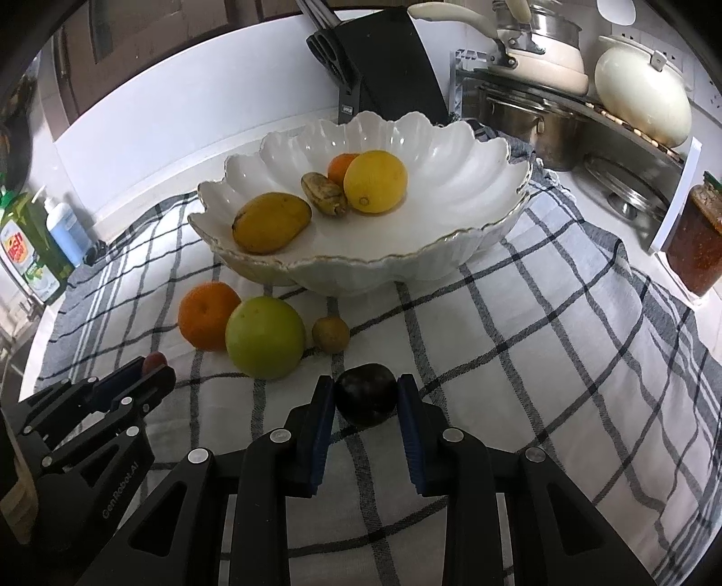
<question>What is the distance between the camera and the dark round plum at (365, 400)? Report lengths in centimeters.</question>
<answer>11 cm</answer>
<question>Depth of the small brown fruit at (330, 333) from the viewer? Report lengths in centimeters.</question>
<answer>16 cm</answer>
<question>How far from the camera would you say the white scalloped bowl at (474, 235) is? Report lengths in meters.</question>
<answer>0.12 m</answer>
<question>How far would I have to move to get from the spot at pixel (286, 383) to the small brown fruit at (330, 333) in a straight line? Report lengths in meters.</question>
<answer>0.04 m</answer>
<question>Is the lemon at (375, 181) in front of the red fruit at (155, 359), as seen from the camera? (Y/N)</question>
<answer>N</answer>
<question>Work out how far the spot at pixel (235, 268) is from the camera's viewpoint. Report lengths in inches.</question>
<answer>6 in</answer>
